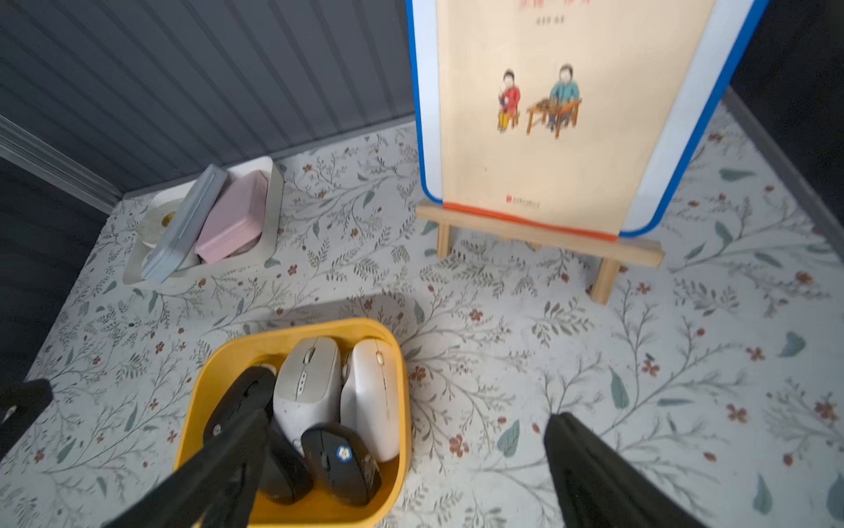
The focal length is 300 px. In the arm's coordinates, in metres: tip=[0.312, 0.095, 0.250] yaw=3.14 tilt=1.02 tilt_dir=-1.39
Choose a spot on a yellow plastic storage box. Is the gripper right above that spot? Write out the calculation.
Yellow plastic storage box: pixel (318, 510)
Going straight down, the gripper lands at: (476, 439)
Offset right in the image ~ -0.154 m
Offset up in the image ~ -0.057 m
Image right, in the arm's axes = (cos(yaw), sin(yaw)) = (cos(3.14), sin(3.14)) = (-1.000, 0.002)
Image up, in the arm's axes = (-sin(yaw), cos(yaw)) = (-0.002, -1.000)
Move = offset right * image right + offset up * image up = -0.154 * (-1.000, 0.002) + (-0.057) * (-0.002, -1.000) = (0.154, 0.057) m
New position = tip + move = (0.312, 0.095) + (0.154, 0.057) = (0.466, 0.152) m
Distance to move = sqrt(0.154**2 + 0.057**2) = 0.164 m
Lined up (within 0.02 m)? 0.164 >= 0.02, so no
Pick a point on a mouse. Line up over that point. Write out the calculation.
Mouse: pixel (370, 402)
Going straight down, the gripper lands at: (476, 439)
Offset right in the image ~ -0.094 m
Offset up in the image ~ 0.028 m
Image right, in the arm's axes = (cos(yaw), sin(yaw)) = (cos(3.14), sin(3.14)) = (-1.000, 0.002)
Image up, in the arm's axes = (-sin(yaw), cos(yaw)) = (-0.002, -1.000)
Move = offset right * image right + offset up * image up = -0.094 * (-1.000, 0.002) + 0.028 * (-0.002, -1.000) = (0.094, -0.028) m
New position = tip + move = (0.312, 0.095) + (0.094, -0.028) = (0.406, 0.067) m
Distance to move = sqrt(0.094**2 + (-0.028)**2) = 0.098 m
Lined up before the move (within 0.02 m)? 0.098 >= 0.02, so no
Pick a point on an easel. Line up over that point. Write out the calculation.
Easel: pixel (640, 251)
Going straight down, the gripper lands at: (476, 439)
Offset right in the image ~ 0.154 m
Offset up in the image ~ 0.124 m
Image right, in the arm's axes = (cos(yaw), sin(yaw)) = (cos(3.14), sin(3.14)) = (-1.000, 0.002)
Image up, in the arm's axes = (-sin(yaw), cos(yaw)) = (-0.002, -1.000)
Move = offset right * image right + offset up * image up = 0.154 * (-1.000, 0.002) + 0.124 * (-0.002, -1.000) = (-0.154, -0.124) m
New position = tip + move = (0.312, 0.095) + (-0.154, -0.124) = (0.158, -0.029) m
Distance to move = sqrt((-0.154)**2 + (-0.124)**2) = 0.198 m
Lined up before the move (within 0.02 m)? 0.198 >= 0.02, so no
